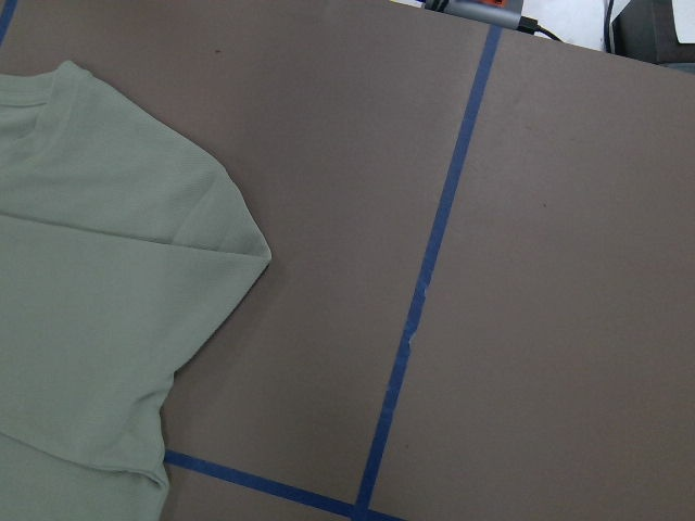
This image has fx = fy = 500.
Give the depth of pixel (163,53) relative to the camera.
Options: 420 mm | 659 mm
420 mm
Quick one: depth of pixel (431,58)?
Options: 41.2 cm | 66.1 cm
41.2 cm
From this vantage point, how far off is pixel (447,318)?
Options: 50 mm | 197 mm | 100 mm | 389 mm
389 mm
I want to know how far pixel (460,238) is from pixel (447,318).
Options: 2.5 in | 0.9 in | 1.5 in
2.5 in
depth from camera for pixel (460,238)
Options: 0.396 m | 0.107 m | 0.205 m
0.396 m
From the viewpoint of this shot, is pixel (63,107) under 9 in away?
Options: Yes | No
No
